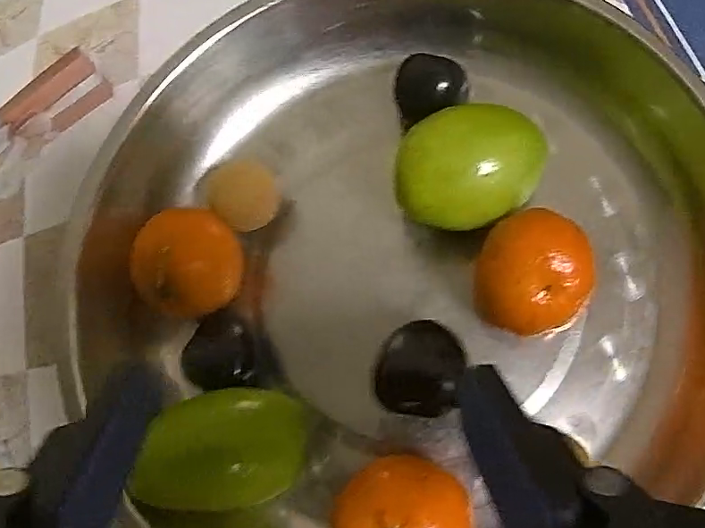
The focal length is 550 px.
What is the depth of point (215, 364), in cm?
16.6
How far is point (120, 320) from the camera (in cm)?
18.2
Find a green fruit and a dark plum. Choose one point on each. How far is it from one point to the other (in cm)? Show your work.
Green fruit: pixel (469, 163), depth ≈ 15.1 cm
Dark plum: pixel (419, 365), depth ≈ 14.6 cm
Difference in the image plane ≈ 5.9 cm
Depth difference = 15.1 - 14.6 = 0.5 cm
Total distance = sqrt(difference in the image plane^2 + depth difference^2) = sqrt(5.9^2 + 0.5^2) = 5.9 cm
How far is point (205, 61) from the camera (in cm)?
19.6
